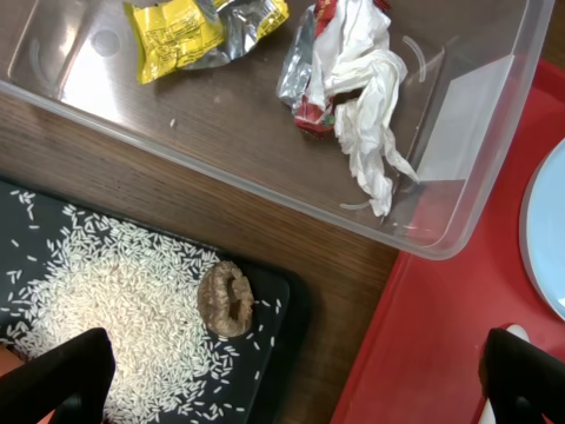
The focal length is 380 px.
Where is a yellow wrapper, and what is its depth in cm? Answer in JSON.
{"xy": [178, 33], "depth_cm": 25.1}
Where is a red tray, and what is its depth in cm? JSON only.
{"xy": [458, 296], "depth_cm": 30.8}
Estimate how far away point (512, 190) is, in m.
0.316
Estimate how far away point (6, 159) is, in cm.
25.9
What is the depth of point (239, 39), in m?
0.262
